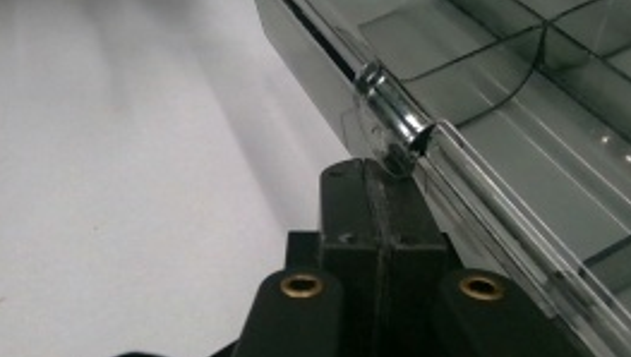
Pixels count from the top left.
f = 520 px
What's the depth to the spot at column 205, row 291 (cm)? 13.3 cm
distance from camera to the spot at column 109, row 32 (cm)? 21.4 cm
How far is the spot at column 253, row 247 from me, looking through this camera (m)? 0.138 m
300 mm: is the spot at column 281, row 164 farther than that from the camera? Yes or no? no
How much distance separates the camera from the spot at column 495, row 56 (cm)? 13.5 cm
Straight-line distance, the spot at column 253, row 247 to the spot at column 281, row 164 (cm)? 2.9 cm
